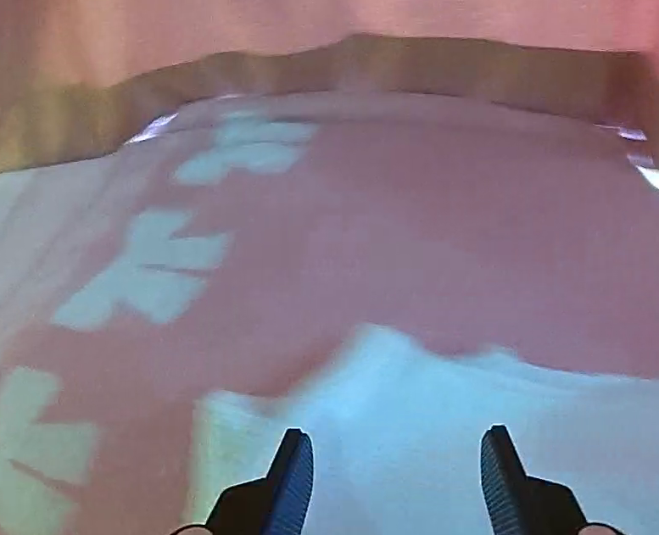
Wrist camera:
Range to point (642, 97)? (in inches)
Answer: 13 inches.
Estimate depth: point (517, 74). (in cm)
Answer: 38 centimetres.
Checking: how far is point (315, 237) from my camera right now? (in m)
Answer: 0.32 metres.
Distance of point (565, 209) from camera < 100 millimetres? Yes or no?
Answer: No.
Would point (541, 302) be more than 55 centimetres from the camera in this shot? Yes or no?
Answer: No.
